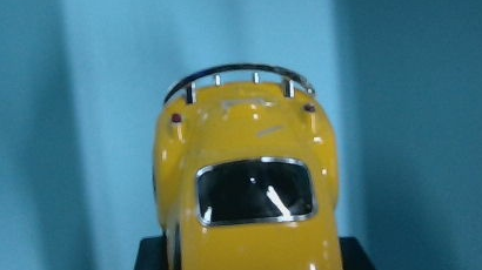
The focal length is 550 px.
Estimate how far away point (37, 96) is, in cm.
20.8
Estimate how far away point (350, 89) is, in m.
0.208
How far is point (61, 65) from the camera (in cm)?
20.7
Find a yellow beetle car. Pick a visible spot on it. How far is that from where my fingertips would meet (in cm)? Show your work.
Where the fingertips would meet: at (248, 268), depth ~ 16.0 cm
Yellow beetle car: at (246, 171), depth ~ 13.3 cm
Forward = object depth - fingertip depth = 13.3 - 16.0 = -2.7 cm
Right of the fingertips ~ -0.2 cm
Down from the fingertips ~ -3.3 cm
Straight-line distance = sqrt(forward**2 + right**2 + down**2) = sqrt((-2.7)**2 + (-0.2)**2 + (-3.3)**2) = 4.3 cm
